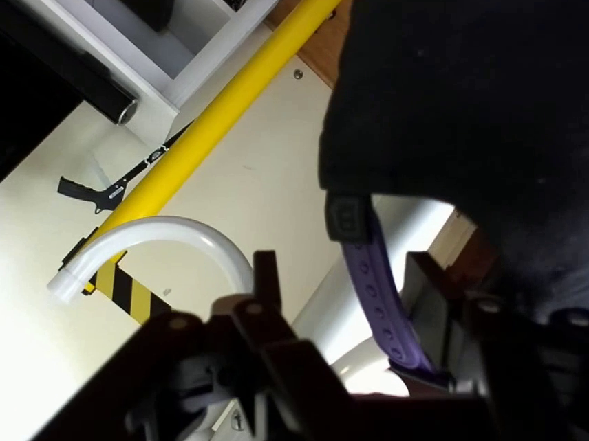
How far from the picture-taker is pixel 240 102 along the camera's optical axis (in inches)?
39.81

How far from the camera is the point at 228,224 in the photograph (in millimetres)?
1611

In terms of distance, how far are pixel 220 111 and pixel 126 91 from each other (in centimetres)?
30.8

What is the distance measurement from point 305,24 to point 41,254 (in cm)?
93.8

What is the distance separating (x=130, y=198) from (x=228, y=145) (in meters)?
0.77

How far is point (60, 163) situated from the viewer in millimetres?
1407

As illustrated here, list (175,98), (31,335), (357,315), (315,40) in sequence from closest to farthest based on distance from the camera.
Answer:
(357,315) → (175,98) → (31,335) → (315,40)

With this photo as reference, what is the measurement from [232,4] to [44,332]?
105.6cm

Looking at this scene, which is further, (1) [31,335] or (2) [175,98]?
(1) [31,335]

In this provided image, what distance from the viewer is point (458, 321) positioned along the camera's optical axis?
0.14 metres

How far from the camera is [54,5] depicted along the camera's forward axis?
107.1cm

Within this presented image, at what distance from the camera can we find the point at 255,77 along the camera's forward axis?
1.03m

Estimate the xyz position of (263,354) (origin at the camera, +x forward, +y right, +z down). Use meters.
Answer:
(0.099, -0.006, 0.026)

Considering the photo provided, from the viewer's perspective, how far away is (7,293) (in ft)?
4.33

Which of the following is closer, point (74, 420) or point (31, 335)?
point (74, 420)

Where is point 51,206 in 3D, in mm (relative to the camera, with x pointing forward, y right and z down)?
(1387, -692, -40)

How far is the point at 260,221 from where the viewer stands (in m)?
1.66

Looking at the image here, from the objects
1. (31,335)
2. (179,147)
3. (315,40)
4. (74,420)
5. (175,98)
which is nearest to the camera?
(74,420)

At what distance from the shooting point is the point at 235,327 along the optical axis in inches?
4.67

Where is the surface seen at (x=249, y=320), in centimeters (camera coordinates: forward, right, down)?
(12.0, -1.1, 2.4)

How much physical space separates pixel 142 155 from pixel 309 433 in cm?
152.3

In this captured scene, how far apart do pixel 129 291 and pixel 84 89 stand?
1.912 feet

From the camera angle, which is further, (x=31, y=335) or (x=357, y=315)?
(x=31, y=335)
